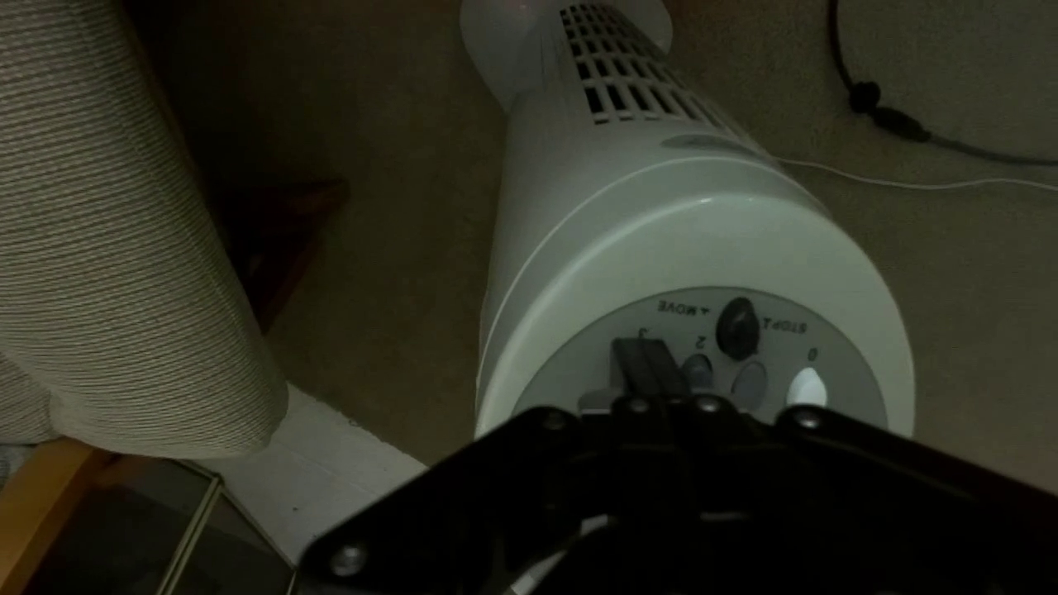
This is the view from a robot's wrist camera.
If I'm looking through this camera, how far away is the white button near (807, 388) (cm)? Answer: 18.4 centimetres.
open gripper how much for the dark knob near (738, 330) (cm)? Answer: 1.3 centimetres.
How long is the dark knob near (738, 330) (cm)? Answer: 1.9 centimetres.
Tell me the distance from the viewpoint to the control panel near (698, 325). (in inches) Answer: 6.9 inches.
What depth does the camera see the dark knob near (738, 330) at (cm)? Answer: 17.4 centimetres.
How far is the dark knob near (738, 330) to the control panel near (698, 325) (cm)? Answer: 1.1 centimetres.
